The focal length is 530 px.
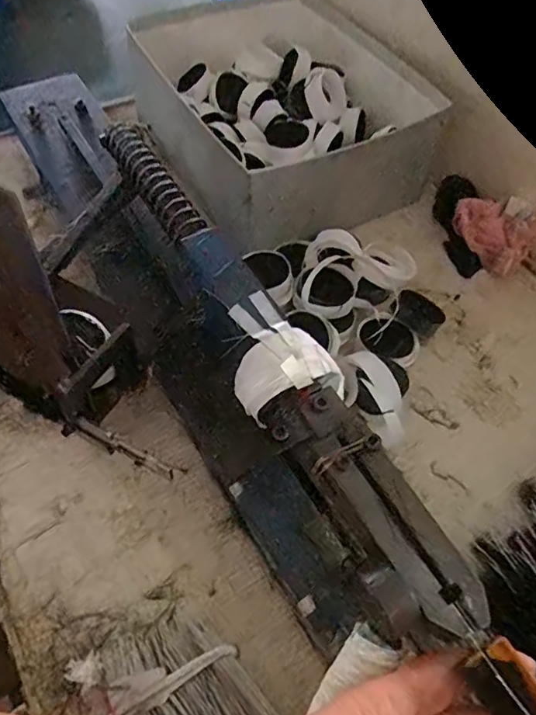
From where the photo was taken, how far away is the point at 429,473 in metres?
0.46

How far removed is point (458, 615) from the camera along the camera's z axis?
25.2 centimetres

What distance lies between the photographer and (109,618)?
37.6 cm

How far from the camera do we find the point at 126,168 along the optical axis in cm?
49.9

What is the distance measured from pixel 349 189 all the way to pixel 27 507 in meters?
0.42

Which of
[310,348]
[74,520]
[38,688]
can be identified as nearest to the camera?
[310,348]

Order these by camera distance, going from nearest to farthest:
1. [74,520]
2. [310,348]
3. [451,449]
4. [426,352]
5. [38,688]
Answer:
[310,348] → [38,688] → [74,520] → [451,449] → [426,352]

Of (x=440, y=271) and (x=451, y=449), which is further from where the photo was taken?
(x=440, y=271)

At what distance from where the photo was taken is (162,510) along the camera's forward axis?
41.9 cm

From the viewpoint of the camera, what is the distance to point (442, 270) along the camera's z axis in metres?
0.60

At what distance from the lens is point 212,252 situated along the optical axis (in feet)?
1.66

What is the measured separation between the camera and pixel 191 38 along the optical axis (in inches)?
26.61

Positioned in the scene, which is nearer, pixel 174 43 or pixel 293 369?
pixel 293 369

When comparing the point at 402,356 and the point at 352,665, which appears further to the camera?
the point at 402,356

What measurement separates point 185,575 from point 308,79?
0.56m

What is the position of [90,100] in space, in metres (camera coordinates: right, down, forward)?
(-0.221, -0.319, 0.660)

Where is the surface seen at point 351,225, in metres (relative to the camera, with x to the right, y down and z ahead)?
(0.095, -0.149, 0.603)

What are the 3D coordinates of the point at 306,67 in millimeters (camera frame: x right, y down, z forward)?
(47, -354, 654)

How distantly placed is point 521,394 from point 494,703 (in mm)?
319

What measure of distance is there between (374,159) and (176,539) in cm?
40.3

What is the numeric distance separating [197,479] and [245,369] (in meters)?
0.15

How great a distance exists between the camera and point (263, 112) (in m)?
0.64

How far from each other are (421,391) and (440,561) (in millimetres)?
251
